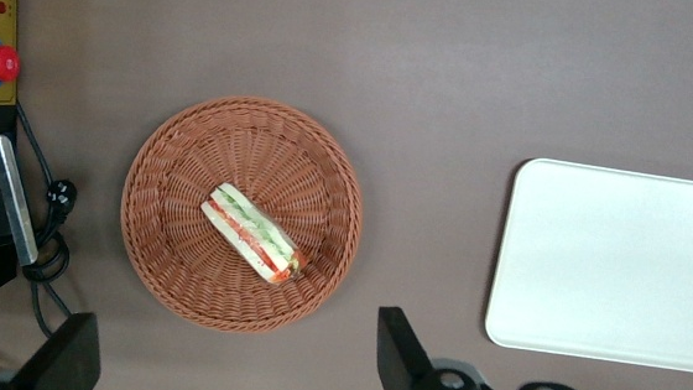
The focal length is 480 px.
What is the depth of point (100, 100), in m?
0.624
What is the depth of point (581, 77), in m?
0.629
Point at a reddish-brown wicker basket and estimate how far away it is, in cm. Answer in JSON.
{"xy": [254, 144], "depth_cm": 61.9}
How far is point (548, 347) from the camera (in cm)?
66.8
